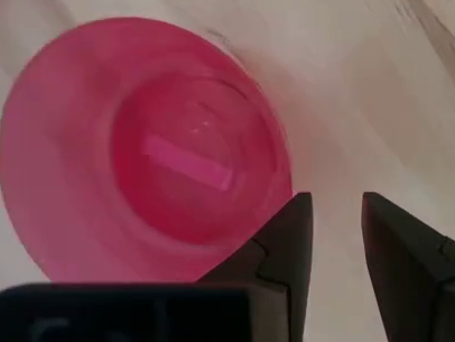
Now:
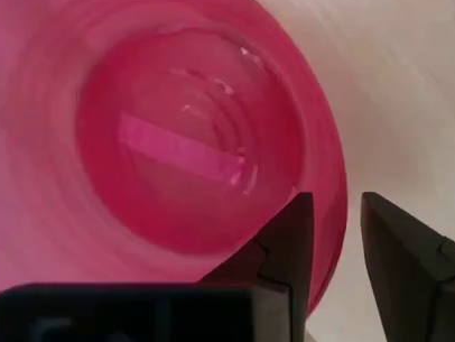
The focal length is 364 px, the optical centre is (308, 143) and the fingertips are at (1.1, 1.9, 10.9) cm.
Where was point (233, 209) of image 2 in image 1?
[225, 206]
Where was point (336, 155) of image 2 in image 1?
[287, 166]
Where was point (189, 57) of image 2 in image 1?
[195, 94]
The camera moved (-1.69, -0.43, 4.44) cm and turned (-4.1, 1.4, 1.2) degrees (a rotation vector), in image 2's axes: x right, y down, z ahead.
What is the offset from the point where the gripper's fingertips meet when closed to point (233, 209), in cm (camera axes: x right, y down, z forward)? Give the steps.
Same point in image 1: (225, 206)
Lens distortion: small
With the camera's turn undone = (225, 206) rotated by (4.1, -1.4, -1.2) degrees = (218, 182)
Disparity in y = 182 - 209 = -27 px
Pixels from centre = 182 - 143 = 39 px
Depth = (focal length * move down - pixels from centre * move ahead) / disparity = (364 * (-0.43) - 39 * 4.44) / (-27) = (-156.52 - 173.16) / (-27) = -329.68 / (-27) = 12.2 cm
Right of the camera = (x - centre x) * depth / focal length = (233 - 308) * 12.2 / 364 = -2.5 cm
Down from the camera = (y - centre y) * depth / focal length = (209 - 143) * 12.2 / 364 = 2.2 cm
From the fingertips = (right, down, depth) - fingertips = (-2.5, 2.2, 12.2) - (1.1, 1.9, 10.9) = (-3.6, 0.3, 1.3) cm
Between the fingers? maybe
